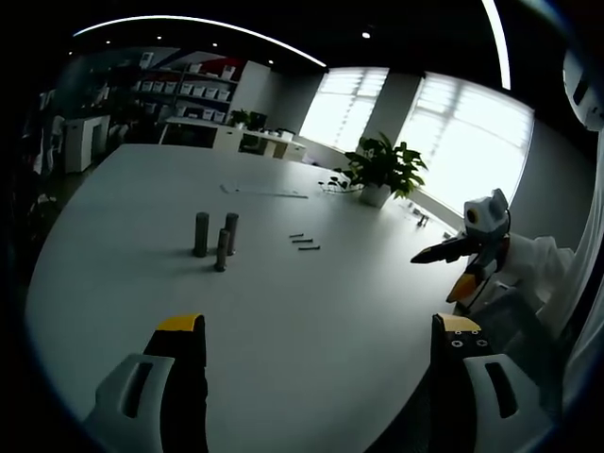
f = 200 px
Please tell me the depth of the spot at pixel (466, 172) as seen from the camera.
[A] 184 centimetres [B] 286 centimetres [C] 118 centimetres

A

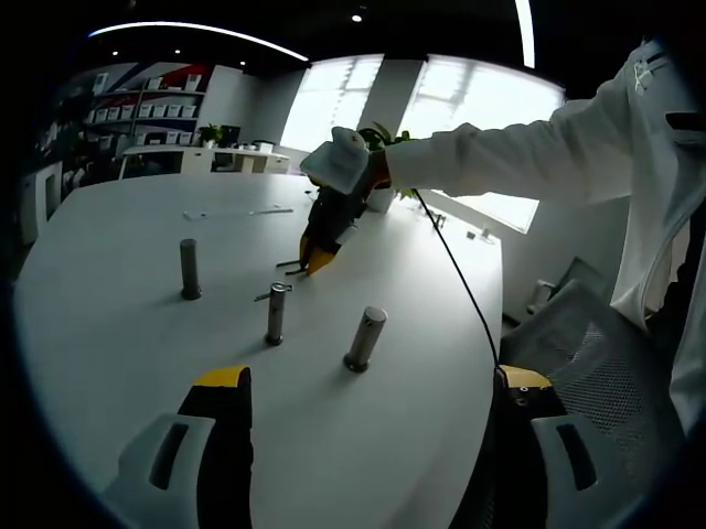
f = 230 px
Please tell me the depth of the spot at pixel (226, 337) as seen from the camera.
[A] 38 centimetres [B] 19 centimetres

B

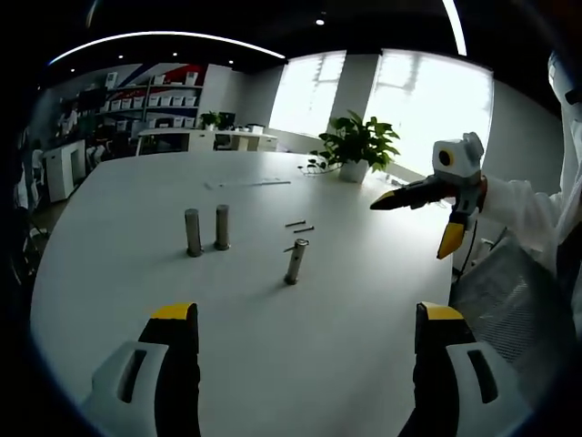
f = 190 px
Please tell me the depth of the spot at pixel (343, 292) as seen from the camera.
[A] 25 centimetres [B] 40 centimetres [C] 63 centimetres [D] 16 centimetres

A

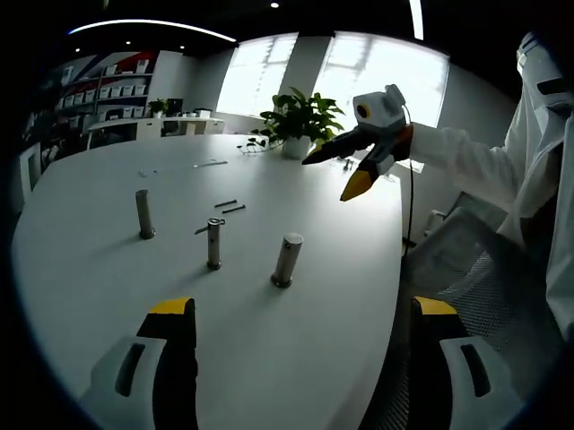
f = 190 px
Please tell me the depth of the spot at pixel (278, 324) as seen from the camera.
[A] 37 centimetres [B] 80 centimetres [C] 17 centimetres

C

